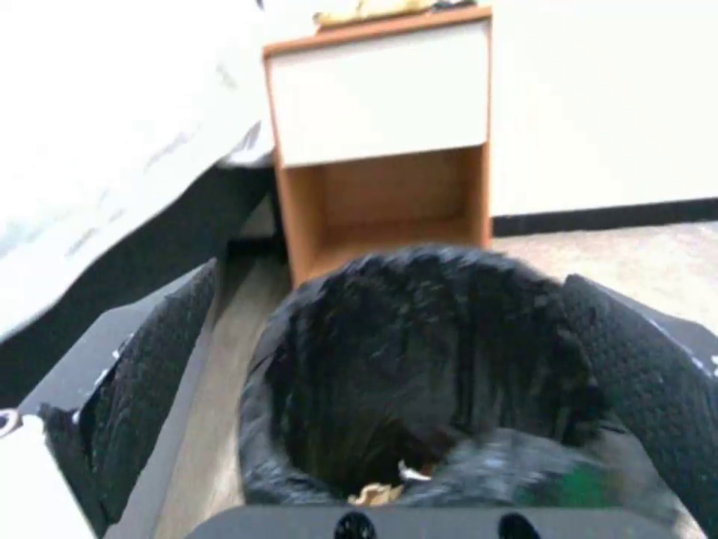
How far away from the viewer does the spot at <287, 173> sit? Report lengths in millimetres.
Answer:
710 millimetres
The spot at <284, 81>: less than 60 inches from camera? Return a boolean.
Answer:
true
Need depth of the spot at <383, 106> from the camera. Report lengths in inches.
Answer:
24.6 inches
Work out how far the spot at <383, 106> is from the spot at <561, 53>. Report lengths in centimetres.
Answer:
51.7 centimetres
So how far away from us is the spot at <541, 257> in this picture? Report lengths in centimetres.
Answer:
90.9 centimetres
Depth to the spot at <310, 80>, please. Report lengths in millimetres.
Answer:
620 millimetres
